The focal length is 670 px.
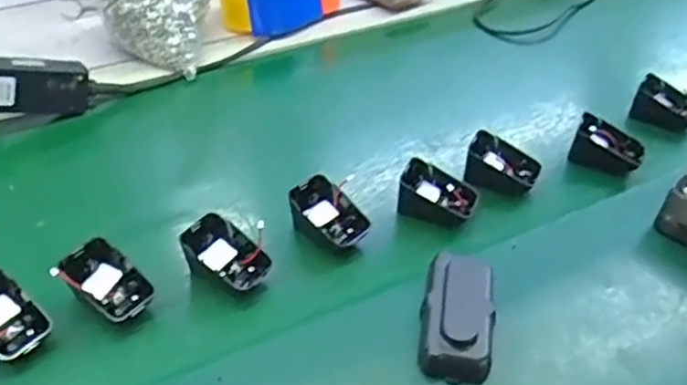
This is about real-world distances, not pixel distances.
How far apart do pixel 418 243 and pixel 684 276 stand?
0.221 m

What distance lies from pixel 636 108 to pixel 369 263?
14.80 inches

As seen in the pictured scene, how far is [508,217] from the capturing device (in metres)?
0.647

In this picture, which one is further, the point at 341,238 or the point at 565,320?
the point at 341,238

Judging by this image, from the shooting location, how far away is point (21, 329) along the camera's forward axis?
47.9 centimetres

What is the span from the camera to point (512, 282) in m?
0.533

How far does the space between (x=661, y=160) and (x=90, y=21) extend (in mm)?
725

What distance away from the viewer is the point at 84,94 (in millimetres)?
704

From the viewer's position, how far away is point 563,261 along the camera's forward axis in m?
0.559

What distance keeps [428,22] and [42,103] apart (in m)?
0.525

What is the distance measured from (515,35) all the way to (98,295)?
26.40 inches

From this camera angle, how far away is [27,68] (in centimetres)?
66.7

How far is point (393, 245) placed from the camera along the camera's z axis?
59.6cm

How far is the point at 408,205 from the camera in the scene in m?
0.617

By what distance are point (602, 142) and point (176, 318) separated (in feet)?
1.449

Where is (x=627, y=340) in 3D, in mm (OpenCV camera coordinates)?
(212, 111, 509)

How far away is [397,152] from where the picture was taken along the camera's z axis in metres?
0.691

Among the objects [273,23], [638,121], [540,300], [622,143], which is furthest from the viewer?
[273,23]

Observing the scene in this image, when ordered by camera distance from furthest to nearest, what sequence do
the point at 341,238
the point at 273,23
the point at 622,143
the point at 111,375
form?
the point at 273,23, the point at 622,143, the point at 341,238, the point at 111,375

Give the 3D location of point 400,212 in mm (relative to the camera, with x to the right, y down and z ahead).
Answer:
(52, 18, 618)

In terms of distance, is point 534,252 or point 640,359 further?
point 534,252

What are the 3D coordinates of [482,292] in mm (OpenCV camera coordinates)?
(106, 77, 517)

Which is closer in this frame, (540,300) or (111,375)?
(111,375)
